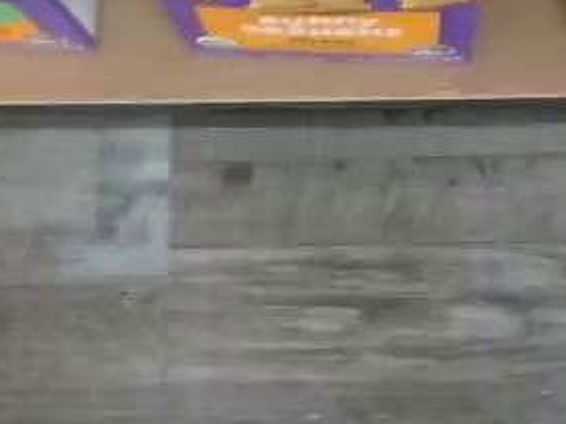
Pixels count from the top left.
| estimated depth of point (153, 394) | 662 mm |
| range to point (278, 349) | 659 mm |
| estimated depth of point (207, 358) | 662 mm |
